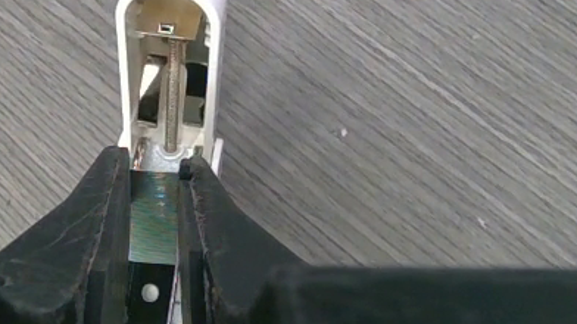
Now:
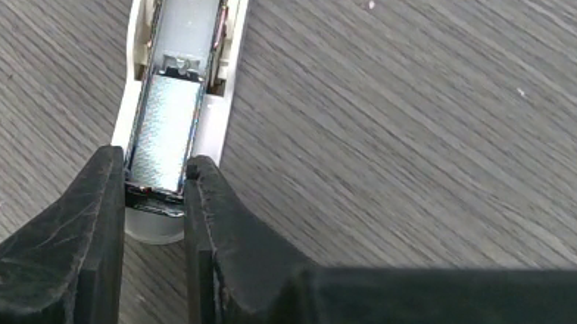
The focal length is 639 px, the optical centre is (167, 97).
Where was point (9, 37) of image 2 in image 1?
[6, 162]
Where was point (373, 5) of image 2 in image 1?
[345, 132]
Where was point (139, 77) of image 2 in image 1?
hidden
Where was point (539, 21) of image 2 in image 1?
[502, 149]
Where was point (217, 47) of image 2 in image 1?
hidden
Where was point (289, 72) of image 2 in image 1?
[264, 201]
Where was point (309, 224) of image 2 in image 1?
out of view
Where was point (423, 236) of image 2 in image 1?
out of view
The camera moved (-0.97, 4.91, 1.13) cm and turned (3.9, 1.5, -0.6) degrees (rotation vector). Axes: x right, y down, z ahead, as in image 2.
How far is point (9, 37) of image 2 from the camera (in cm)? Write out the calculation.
Same point in image 1: (6, 162)
Lens distortion: small
With the camera's turn undone = (6, 162) rotated by (-3.9, -1.5, 0.6) degrees = (-14, 205)
Parallax in y = 205 − 37 = 168 px
Pixels from centre = 205 − 97 = 108 px
Depth = (focal length × move down − pixels from centre × move ahead) ÷ parallax = (639 × 4.91 − 108 × 1.13) ÷ 168 = (3137.49 − 122.04) ÷ 168 = 3015.45 ÷ 168 = 17.9 cm
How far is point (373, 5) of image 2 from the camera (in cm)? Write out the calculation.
Same point in image 1: (345, 132)
Lens distortion: small
With the camera's turn undone = (345, 132) rotated by (-3.9, -1.5, 0.6) degrees = (328, 177)
Parallax in y = 177 − 5 = 172 px
Pixels from centre = 177 − 97 = 80 px
Depth = (focal length × move down − pixels from centre × move ahead) ÷ parallax = (639 × 4.91 − 80 × 1.13) ÷ 172 = (3137.49 − 90.4) ÷ 172 = 3047.09 ÷ 172 = 17.7 cm
